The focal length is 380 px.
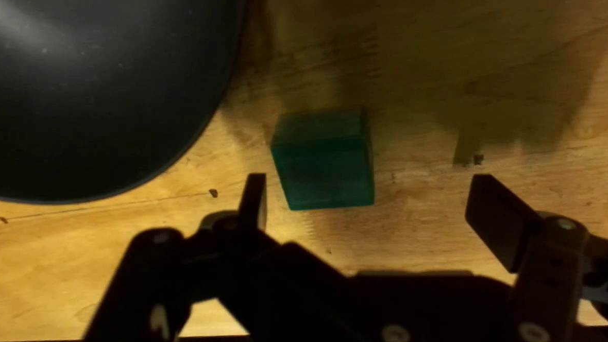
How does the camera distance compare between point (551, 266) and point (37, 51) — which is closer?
point (551, 266)

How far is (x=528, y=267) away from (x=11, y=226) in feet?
0.96

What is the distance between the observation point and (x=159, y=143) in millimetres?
126

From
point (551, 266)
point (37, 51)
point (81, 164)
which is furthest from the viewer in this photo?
point (37, 51)

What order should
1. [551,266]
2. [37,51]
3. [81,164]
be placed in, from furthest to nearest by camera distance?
[37,51], [81,164], [551,266]

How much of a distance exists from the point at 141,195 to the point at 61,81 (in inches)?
3.06

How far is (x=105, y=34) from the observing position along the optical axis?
6.15 inches

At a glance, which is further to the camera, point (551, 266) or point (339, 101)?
point (339, 101)

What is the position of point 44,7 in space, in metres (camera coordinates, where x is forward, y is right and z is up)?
(0.154, -0.106, 0.067)

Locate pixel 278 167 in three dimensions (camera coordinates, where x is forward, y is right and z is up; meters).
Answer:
(0.163, -0.011, 0.002)

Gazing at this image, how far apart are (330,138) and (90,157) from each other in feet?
0.30

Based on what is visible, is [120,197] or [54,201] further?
[120,197]

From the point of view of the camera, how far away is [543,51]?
146 mm

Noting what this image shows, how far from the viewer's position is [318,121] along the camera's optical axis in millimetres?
167

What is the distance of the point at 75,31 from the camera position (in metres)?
0.16

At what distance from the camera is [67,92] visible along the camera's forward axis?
16.1cm

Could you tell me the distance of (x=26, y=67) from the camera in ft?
0.52

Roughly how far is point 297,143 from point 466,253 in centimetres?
12.7

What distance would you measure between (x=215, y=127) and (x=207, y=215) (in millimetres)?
60

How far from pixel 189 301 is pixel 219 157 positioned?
94 mm

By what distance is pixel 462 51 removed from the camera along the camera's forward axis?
149 mm

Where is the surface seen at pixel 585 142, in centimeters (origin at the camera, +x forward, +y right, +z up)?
(16.7, 12.3, 1.2)

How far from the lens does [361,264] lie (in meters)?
0.23
